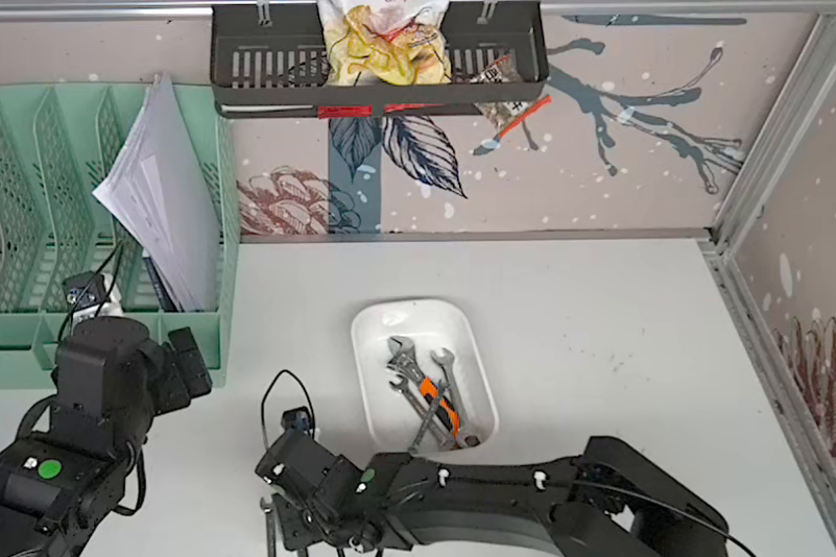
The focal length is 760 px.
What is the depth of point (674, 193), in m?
1.239
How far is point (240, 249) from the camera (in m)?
1.225
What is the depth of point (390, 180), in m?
1.223
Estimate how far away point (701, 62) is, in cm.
107.2
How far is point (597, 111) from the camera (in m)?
1.140
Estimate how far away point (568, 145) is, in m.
1.184
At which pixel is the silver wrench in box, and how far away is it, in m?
(428, 413), 1.014 m
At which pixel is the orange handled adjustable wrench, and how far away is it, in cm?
(402, 357), 107.0 cm
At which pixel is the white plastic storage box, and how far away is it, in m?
(427, 382), 1.039 m
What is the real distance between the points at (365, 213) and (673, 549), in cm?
82.4
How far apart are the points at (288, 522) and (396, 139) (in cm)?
61.5
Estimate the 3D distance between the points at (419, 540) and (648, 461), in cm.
20.9
